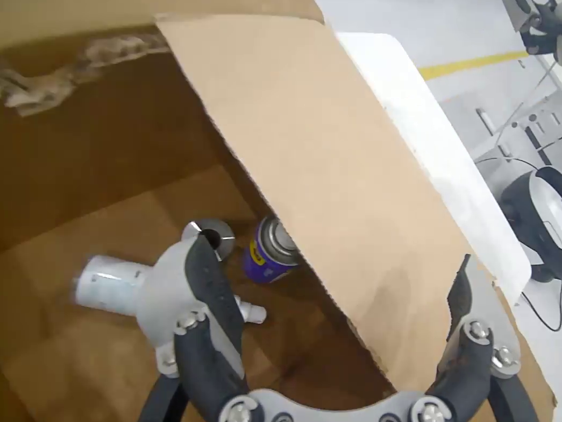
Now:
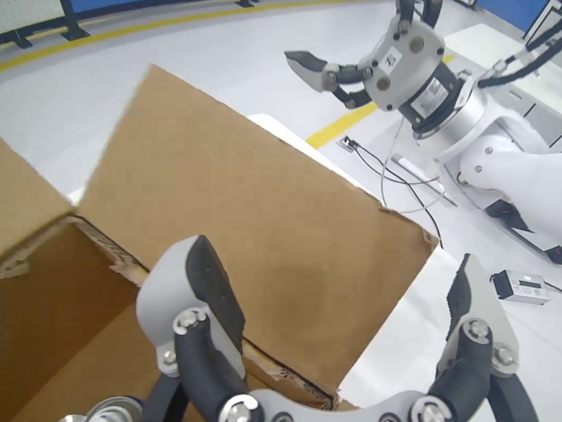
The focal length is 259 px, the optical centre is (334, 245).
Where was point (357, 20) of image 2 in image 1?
out of view
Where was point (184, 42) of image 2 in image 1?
out of view
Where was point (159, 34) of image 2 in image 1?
out of view
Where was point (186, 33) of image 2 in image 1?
out of view
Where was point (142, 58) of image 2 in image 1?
out of view
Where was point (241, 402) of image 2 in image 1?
on the gripper
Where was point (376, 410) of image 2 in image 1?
on the gripper
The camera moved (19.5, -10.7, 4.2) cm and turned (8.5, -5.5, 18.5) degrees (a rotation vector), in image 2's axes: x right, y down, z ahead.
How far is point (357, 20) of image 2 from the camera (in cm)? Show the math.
In image 1: out of view, so can't triangulate
Depth ≈ 275.3 cm
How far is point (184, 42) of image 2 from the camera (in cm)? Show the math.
In image 1: out of view, so can't triangulate
Depth ≈ 168.1 cm
